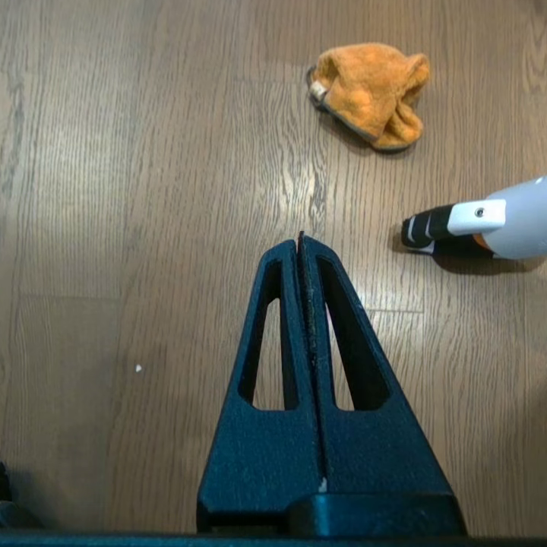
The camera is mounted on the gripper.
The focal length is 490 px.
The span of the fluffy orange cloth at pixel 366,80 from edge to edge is 13.4 cm.
